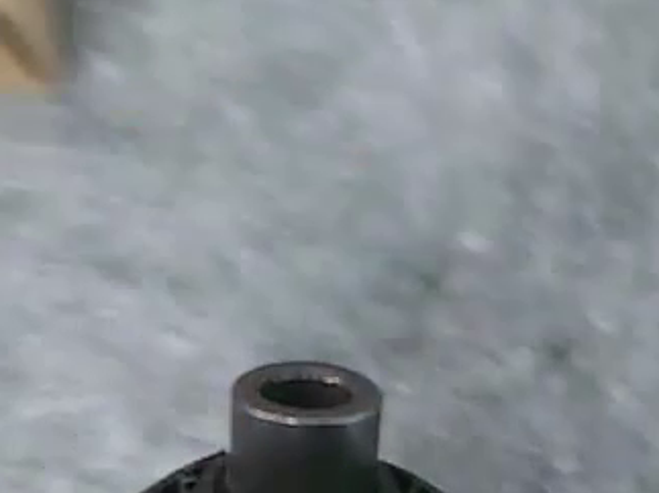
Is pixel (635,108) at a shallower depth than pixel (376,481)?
Nope.
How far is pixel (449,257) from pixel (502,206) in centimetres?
1.2 cm.
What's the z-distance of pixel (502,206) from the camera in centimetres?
14.8 cm.
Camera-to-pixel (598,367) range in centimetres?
14.7 cm.
